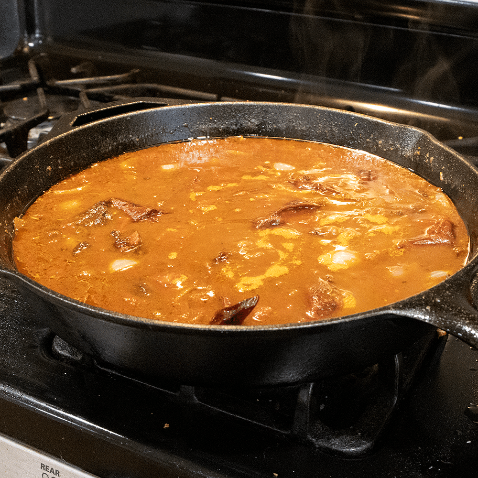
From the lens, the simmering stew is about 0.48 m away.
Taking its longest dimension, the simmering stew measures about 0.28 m.
